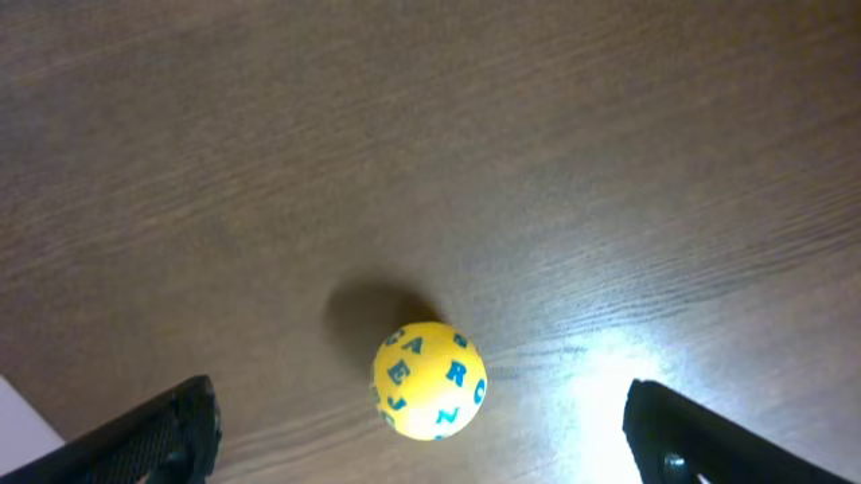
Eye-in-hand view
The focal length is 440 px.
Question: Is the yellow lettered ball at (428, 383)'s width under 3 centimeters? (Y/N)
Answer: N

